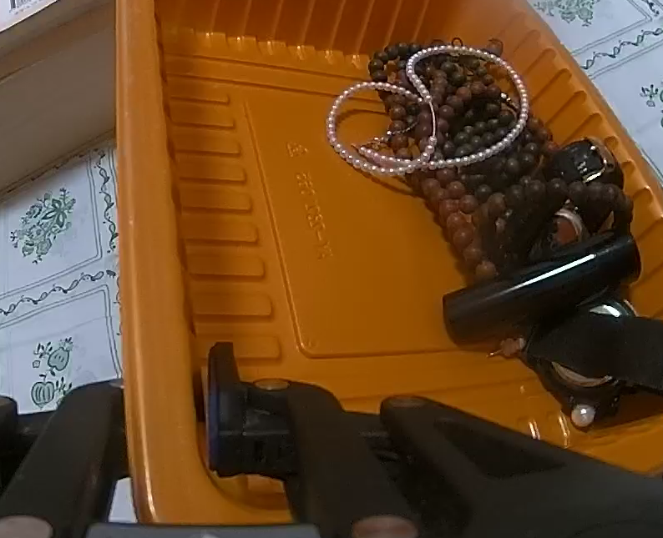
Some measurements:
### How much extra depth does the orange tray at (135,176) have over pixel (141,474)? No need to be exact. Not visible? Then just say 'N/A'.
approximately 33 millimeters

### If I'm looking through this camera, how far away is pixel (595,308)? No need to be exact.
approximately 223 millimeters

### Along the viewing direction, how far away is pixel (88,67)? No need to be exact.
approximately 322 millimeters

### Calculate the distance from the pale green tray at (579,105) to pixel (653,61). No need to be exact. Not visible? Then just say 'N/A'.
N/A

